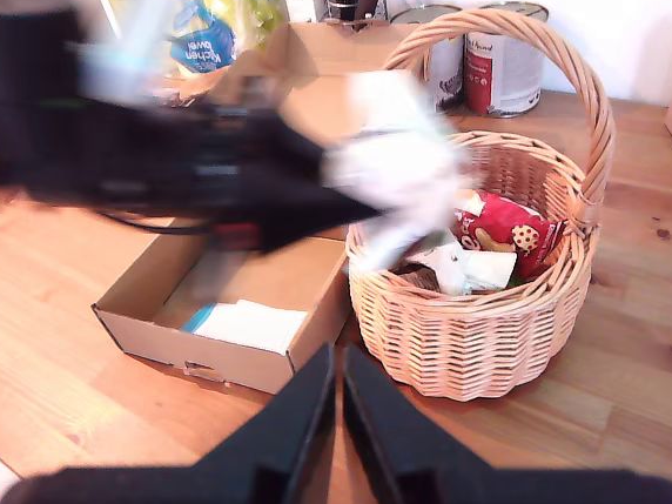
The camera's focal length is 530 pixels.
- More than 22 cm between the camera and the cardboard box at (229, 304)?
Options: Yes | No
- Yes
- What's the distance from my viewpoint to pixel (176, 458)?
Options: 20.6 cm | 41.8 cm
- 41.8 cm
- Identify the one closer to the camera: pixel (37, 223) or pixel (160, 237).
Options: pixel (160, 237) | pixel (37, 223)
- pixel (160, 237)
- Which of pixel (44, 468) and pixel (515, 112) is at the front, depth-wise?
Options: pixel (44, 468) | pixel (515, 112)
- pixel (44, 468)
- Need depth of pixel (264, 293) from the camera.
Options: 35.9 cm | 53.6 cm | 24.0 cm
- 53.6 cm
- For this image, determine the depth of pixel (86, 422).
Options: 45.5 cm | 29.2 cm | 12.1 cm | 18.8 cm
- 45.5 cm
